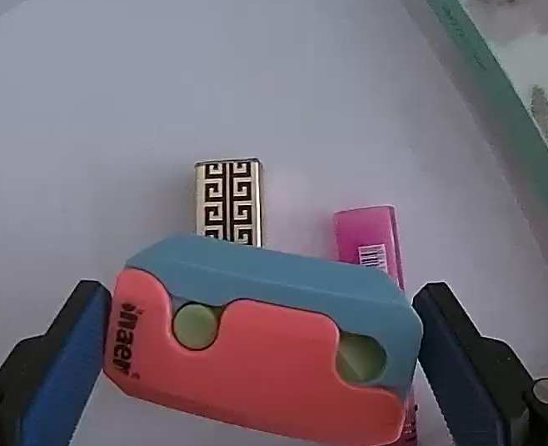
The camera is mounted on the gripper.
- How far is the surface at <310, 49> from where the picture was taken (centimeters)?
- 17.7 cm
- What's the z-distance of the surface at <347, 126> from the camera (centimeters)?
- 17.3 cm
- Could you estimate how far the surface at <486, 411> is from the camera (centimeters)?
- 7.4 cm
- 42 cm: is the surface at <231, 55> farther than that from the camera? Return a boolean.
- false
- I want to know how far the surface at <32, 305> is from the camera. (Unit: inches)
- 6.8 in
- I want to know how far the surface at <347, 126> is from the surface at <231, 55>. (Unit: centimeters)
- 5.0 cm
